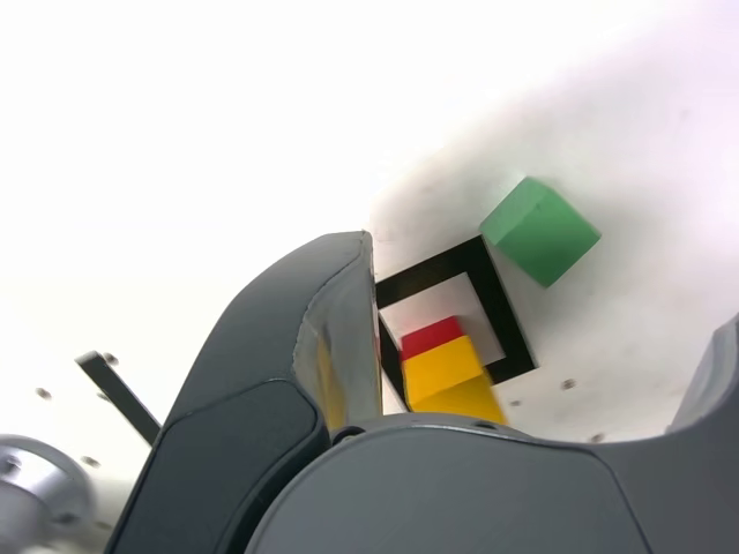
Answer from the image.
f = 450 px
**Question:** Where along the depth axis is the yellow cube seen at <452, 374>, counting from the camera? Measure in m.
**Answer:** 0.234 meters.

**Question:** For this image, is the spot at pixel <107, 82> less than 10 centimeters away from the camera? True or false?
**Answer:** False.

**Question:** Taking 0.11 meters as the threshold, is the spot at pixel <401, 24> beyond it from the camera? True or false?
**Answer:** True.

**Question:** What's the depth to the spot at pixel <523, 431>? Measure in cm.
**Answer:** 32.9 centimeters.

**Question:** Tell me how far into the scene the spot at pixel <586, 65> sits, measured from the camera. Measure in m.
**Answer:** 0.237 meters.

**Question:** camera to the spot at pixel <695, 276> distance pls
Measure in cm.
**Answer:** 28.1 centimeters.

